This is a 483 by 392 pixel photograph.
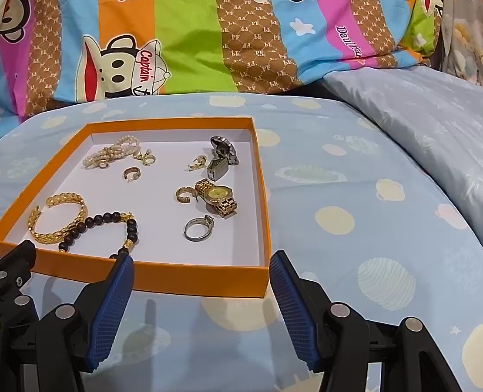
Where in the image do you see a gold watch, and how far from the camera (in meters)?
[220, 197], 0.213 meters

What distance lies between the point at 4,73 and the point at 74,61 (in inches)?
8.82

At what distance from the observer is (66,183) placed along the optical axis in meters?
0.240

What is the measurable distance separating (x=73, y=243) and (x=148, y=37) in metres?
0.504

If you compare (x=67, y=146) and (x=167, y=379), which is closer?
(x=167, y=379)

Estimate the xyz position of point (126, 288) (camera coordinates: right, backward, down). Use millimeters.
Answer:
(-46, -99, 38)

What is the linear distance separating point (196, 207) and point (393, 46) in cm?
76.1

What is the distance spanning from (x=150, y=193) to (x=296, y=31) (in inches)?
21.72

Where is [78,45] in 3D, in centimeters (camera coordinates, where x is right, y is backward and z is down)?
(-35.4, -45.8, -34.6)

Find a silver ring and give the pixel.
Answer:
(198,228)

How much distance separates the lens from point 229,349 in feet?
0.433

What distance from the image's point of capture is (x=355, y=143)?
0.330m

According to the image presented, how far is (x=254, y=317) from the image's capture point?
0.148m

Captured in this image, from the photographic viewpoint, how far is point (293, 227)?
0.688 feet

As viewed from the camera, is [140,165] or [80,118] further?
[80,118]

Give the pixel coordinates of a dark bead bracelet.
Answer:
(100, 230)

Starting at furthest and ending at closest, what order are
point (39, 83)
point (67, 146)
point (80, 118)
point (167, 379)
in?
point (39, 83)
point (80, 118)
point (67, 146)
point (167, 379)

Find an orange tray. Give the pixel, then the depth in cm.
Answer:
(200, 282), 14.7 cm

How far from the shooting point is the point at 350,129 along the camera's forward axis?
0.365 metres

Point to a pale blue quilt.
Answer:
(461, 160)

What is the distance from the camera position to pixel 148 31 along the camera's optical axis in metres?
0.491

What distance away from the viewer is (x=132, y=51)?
1.631ft

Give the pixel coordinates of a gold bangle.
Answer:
(57, 219)
